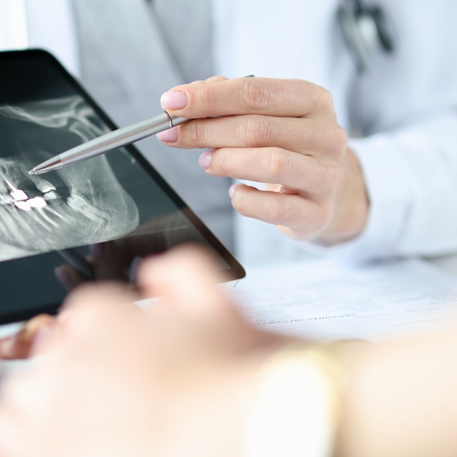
Please determine how far apart the silver pen at (111, 142) and the stethoscope chest piece at (365, 31) are. [cm] Number only.
Answer:
24.0
Say whether the silver pen at (111, 142) is located less than 20cm from the camera that shot this.
Answer:
No
checking depth order, the stethoscope chest piece at (365, 31) or the point at (91, 408) nearer the camera?
Answer:
point at (91, 408)
Which of the point at (399, 238) or the point at (450, 3) is the shorter distance from the camera?
Answer:
point at (399, 238)
